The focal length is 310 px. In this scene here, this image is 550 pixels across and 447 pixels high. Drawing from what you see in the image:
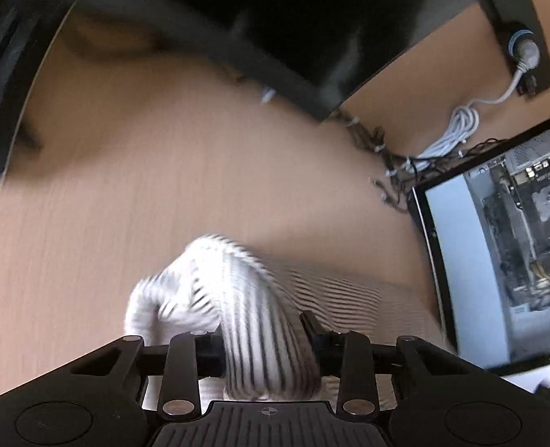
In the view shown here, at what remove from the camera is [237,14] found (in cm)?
13.4

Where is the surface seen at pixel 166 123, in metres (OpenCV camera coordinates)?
(-0.085, -0.080, 0.222)

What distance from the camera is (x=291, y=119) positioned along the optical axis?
13.73 inches

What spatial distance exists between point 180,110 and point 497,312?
477mm

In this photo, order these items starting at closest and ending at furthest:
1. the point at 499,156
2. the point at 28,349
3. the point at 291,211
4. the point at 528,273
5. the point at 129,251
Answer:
the point at 28,349 → the point at 129,251 → the point at 291,211 → the point at 528,273 → the point at 499,156

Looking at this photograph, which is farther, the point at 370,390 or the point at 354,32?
the point at 354,32

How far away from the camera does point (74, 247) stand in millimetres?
145

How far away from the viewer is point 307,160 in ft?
1.104

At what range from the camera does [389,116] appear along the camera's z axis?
0.445 meters

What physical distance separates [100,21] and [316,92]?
0.710 feet

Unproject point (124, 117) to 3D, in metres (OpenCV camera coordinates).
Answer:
(-0.110, -0.079, 0.197)

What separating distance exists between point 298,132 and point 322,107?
0.161 m

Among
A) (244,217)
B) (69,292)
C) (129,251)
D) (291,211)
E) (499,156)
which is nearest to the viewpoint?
(69,292)

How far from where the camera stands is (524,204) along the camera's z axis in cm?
35.7

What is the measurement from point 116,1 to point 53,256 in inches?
5.57

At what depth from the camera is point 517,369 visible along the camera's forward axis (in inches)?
11.29

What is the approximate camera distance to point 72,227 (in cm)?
14.8

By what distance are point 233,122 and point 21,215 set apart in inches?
7.97

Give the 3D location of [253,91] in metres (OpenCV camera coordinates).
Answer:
(-0.023, -0.147, 0.320)

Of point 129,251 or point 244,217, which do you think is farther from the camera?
point 244,217

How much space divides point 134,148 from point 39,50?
101 mm

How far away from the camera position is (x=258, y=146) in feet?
0.945

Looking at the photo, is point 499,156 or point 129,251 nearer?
point 129,251
